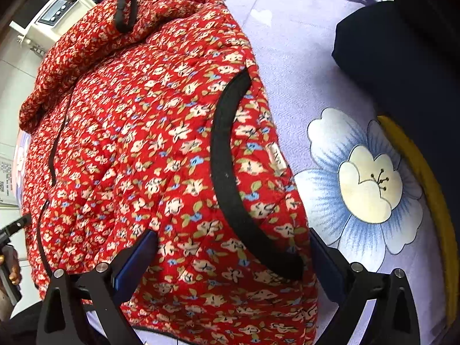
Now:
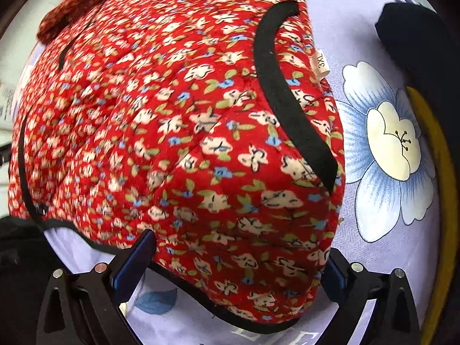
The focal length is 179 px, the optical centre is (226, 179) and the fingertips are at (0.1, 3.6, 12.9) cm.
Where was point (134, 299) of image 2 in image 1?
out of view
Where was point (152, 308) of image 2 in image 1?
out of view
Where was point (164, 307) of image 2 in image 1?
out of view
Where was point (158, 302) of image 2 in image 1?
out of view
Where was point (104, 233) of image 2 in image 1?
[134, 319]
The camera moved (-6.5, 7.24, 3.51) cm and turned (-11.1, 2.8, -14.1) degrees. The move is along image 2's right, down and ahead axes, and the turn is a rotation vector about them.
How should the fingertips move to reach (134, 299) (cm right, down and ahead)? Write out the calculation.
Same point in image 1: out of view, so can't triangulate
Depth by eye ≈ 14.7 cm
Right of the camera ≈ -10.4 cm
Down from the camera ≈ 13.6 cm
Offset = (right, down, depth) − fingertips = (-10.4, 13.6, 14.7) − (0.1, 3.6, 12.9) = (-10.5, 10.0, 1.8) cm
If I closed now, would that point be between the fingertips? no
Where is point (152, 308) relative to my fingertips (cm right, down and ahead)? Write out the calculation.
Same point in image 1: out of view, so can't triangulate
Depth by eye ≈ 14.2 cm
Right of the camera ≈ -7.9 cm
Down from the camera ≈ 13.9 cm
Offset = (right, down, depth) − fingertips = (-7.9, 13.9, 14.2) − (0.1, 3.6, 12.9) = (-8.0, 10.3, 1.3) cm
If I closed now, would that point be between the fingertips? no
